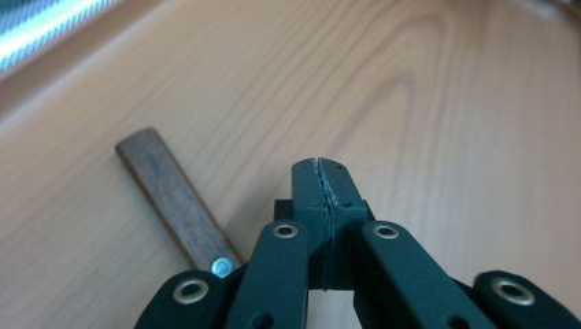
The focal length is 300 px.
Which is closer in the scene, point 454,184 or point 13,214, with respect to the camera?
point 13,214

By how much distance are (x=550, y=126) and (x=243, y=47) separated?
0.186 metres

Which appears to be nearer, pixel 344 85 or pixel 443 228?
pixel 443 228

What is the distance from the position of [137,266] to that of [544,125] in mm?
226

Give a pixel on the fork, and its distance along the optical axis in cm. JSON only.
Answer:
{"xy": [173, 199], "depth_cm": 10.7}

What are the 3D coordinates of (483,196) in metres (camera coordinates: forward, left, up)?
(0.143, -0.093, -0.015)

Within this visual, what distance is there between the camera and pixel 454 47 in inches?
7.70

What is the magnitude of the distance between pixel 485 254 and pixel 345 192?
0.292ft

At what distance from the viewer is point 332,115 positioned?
0.486 ft

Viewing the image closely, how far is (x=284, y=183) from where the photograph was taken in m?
0.126

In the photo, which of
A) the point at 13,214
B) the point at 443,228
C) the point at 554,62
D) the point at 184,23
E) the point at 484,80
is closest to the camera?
the point at 13,214

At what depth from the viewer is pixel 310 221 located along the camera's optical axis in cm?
7.6

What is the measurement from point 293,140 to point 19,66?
4.48 inches

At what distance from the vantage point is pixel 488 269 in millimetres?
125

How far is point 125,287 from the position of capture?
0.098 meters

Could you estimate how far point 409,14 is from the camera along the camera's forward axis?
0.668 ft

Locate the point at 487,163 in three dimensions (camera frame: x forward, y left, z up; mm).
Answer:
(153, -102, 0)

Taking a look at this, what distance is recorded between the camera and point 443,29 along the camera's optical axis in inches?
7.98
